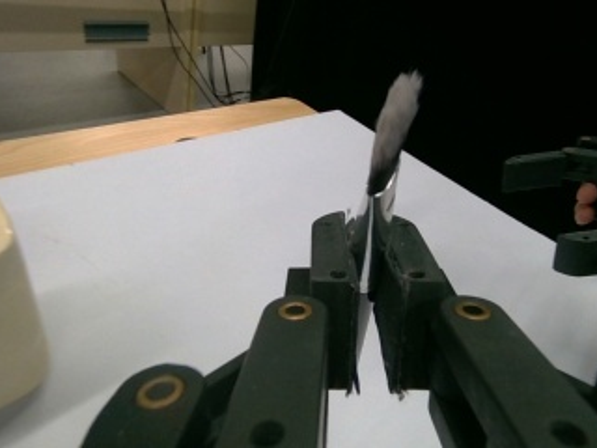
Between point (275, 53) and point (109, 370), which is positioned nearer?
point (109, 370)

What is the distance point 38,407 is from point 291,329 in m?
0.230

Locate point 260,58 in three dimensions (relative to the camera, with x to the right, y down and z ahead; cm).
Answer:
(-14.2, -61.8, 152.1)

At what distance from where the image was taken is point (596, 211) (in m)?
0.261

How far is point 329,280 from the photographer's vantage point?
80 millimetres

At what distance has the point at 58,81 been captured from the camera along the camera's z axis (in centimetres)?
180.2

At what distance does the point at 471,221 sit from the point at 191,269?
33.0cm

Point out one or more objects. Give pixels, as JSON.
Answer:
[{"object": "thin brush", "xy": [381, 176]}]

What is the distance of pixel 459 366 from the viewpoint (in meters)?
0.062

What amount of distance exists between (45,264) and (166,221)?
0.320 feet

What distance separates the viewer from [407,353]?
8.1 cm

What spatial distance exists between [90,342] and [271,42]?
4.645 feet

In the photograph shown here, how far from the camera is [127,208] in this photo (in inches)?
14.51

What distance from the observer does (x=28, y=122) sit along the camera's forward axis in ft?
4.977

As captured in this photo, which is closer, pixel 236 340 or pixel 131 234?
pixel 236 340

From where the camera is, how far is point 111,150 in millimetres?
466

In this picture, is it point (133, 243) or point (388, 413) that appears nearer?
point (388, 413)

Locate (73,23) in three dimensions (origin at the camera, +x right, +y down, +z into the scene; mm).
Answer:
(-695, -622, 1283)
